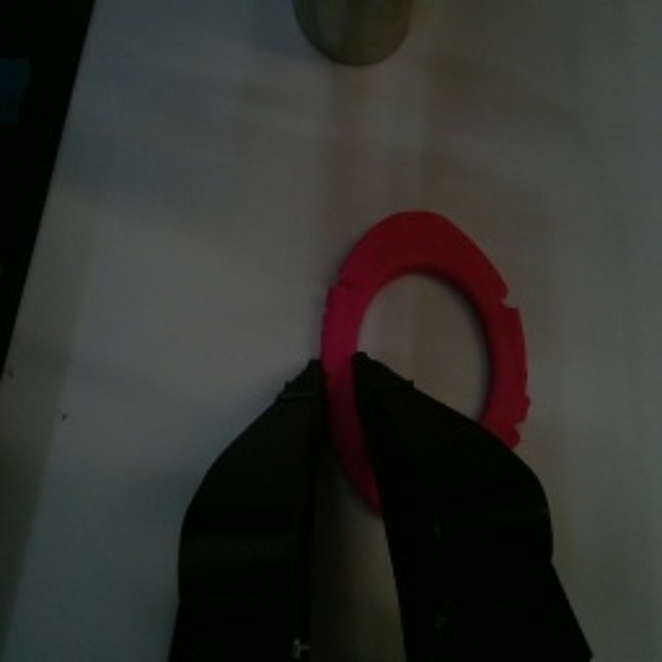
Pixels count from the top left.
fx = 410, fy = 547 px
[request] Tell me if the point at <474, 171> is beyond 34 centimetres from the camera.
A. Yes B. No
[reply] B. No
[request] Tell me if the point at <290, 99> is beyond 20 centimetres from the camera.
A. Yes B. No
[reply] B. No
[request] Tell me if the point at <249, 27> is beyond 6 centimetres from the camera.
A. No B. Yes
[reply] B. Yes
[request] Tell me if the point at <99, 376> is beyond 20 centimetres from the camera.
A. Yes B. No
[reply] B. No
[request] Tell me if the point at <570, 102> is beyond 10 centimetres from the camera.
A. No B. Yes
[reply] B. Yes
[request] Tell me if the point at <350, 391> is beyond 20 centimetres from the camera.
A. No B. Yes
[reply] A. No
